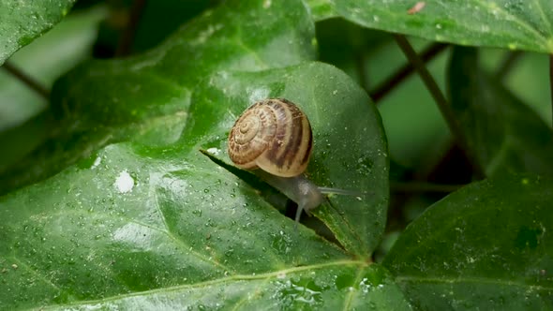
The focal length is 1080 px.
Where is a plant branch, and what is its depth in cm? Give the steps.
Location: (439, 102)
Opposite edges: (399, 35), (482, 177)
Apparent size = sqrt((482 - 399)^2 + (177 - 35)^2) = 164 px
Actual size ≈ 3.8 cm
Depth = focal length * actual size / apparent size = 1080 * 3.8 / 164 = 25.0 cm
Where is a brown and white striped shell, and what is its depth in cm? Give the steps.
Location: (272, 139)
Opposite edges: (229, 136), (312, 140)
Apparent size = sqrt((312 - 229)^2 + (140 - 136)^2) = 83 px
Actual size ≈ 1.7 cm
Depth = focal length * actual size / apparent size = 1080 * 1.7 / 83 = 22.1 cm
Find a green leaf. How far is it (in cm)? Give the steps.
Location: (332, 140)
Opposite edges: (221, 72), (388, 196)
Apparent size = sqrt((388 - 221)^2 + (196 - 72)^2) = 208 px
Actual size ≈ 4.2 cm
Depth = focal length * actual size / apparent size = 1080 * 4.2 / 208 = 21.8 cm
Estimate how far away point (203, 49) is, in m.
0.248
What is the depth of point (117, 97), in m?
0.253
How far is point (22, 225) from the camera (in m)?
0.213
